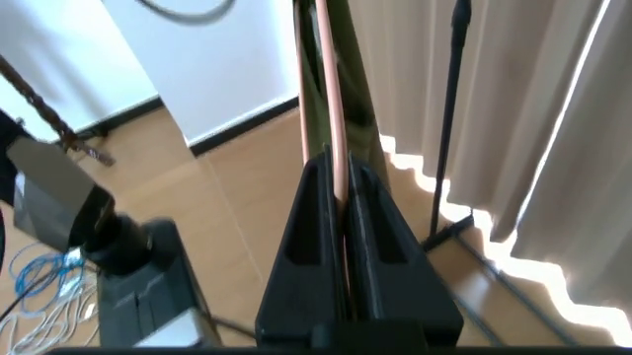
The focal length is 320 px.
Depth estimate for point 177,83, please.
[A] 0.96 meters [B] 1.58 meters
[B]
I want the one farther from the camera, point 101,79 or point 279,22.
[A] point 279,22 [B] point 101,79
[B]
Depth-wise, which is further back, point 183,26 or point 387,98?
[A] point 387,98 [B] point 183,26
[B]
Tell me the distance between point 177,83 and point 279,22.
[A] 0.37 meters [B] 0.61 meters
[B]
Between point 183,26 and point 101,79, what's the distance?
[A] 1.02 meters [B] 2.67 meters [C] 1.65 meters
[A]
